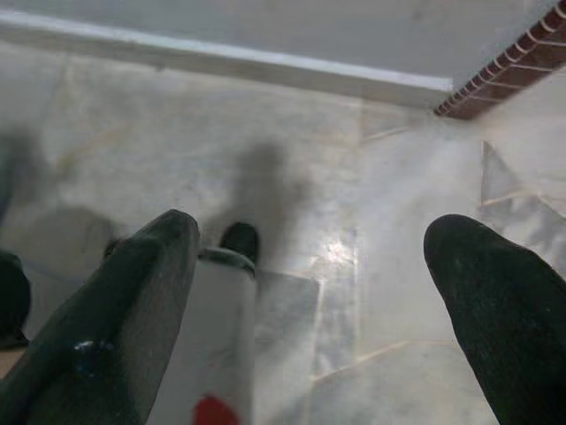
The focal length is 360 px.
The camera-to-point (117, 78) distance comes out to 64.7 centimetres.
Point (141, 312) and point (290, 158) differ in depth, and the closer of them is point (141, 312).
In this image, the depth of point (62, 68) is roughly 65.2 centimetres.
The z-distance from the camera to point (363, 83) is 57.5 centimetres.
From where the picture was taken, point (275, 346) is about 62.8 centimetres away.
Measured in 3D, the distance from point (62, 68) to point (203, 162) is 31.7 centimetres.
